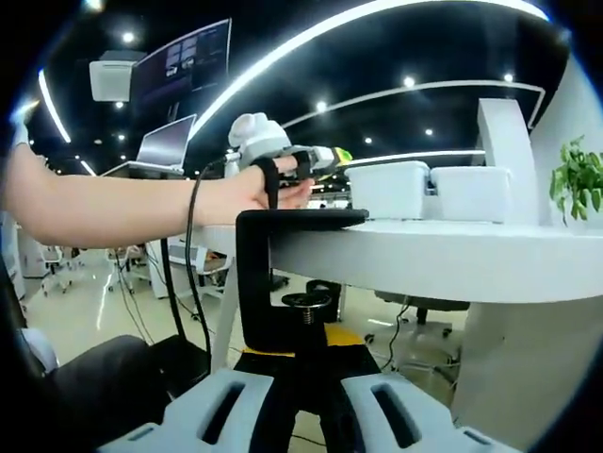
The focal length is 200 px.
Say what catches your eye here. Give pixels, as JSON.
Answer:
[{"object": "black C-shaped clamp", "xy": [253, 283]}]

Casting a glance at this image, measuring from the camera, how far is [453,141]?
3456 millimetres

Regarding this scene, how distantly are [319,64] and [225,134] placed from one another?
280.1 cm

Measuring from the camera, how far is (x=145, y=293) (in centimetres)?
147.5

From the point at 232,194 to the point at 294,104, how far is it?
145.90 inches

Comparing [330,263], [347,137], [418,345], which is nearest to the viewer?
[330,263]

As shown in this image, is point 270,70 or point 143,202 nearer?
point 143,202

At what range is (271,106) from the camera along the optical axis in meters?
3.179

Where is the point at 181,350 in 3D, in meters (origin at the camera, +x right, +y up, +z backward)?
(-0.652, -0.622, -0.699)

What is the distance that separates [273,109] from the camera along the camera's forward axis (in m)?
3.269

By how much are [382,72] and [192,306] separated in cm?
367.8

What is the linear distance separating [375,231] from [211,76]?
838mm

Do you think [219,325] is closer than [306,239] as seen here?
No

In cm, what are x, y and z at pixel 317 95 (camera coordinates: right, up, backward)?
(12.9, 227.4, -289.8)

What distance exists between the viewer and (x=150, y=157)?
58.9 cm

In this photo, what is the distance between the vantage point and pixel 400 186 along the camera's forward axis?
0.846 metres

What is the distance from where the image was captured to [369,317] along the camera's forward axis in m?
1.377

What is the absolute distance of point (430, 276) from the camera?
65 millimetres
